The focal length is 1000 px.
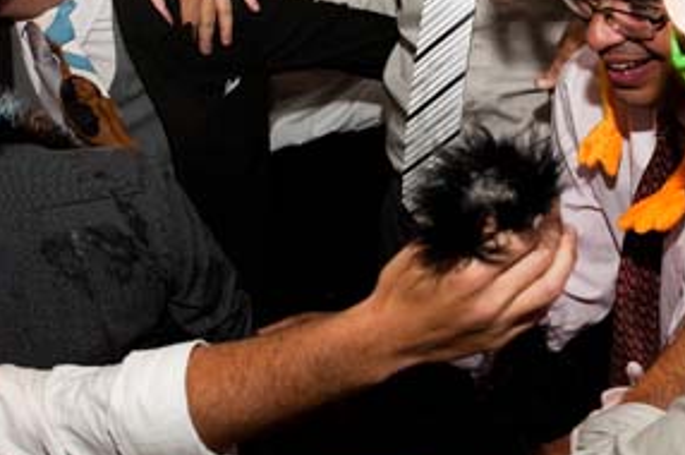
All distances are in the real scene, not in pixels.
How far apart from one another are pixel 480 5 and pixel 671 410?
57.1 inches

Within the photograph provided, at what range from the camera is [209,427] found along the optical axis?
47.8 inches

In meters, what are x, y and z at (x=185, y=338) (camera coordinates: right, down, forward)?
(-0.28, 0.20, 1.81)

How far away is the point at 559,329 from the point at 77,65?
1.27 m

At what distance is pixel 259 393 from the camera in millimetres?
1190

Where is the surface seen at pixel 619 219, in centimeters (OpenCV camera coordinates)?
(54, -2, 195)

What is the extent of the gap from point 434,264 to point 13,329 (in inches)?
28.9

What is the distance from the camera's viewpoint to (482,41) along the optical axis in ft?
8.04

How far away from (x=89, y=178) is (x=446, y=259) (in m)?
0.71

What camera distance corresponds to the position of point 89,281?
1.53 metres

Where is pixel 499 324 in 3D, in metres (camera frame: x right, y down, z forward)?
(0.17, 0.10, 1.07)

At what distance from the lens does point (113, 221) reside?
1543 millimetres

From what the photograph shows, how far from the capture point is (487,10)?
7.98 feet

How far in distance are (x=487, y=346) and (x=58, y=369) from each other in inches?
21.6

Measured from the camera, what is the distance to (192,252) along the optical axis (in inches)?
64.7

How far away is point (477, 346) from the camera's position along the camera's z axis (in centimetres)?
110

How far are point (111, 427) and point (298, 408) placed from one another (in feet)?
0.75

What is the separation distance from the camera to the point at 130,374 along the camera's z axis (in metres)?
1.23
